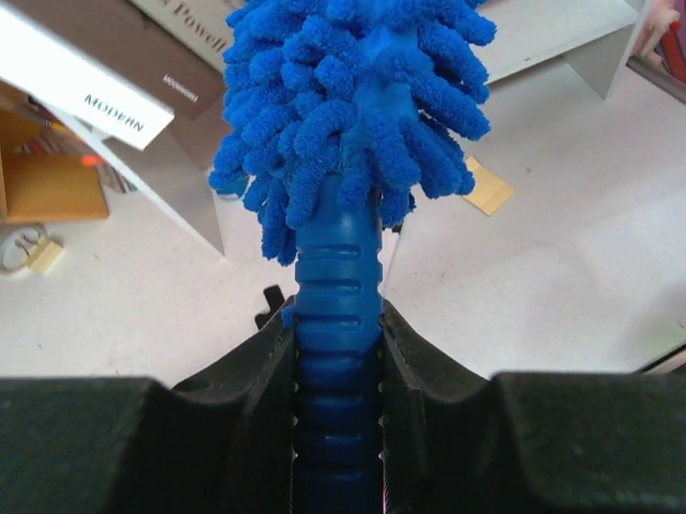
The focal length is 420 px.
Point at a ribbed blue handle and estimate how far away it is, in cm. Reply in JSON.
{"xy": [337, 466], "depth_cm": 10.2}
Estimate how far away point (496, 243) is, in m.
0.502
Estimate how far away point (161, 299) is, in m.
0.578
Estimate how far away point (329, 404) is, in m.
0.103
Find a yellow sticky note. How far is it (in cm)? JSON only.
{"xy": [491, 192], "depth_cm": 53.0}
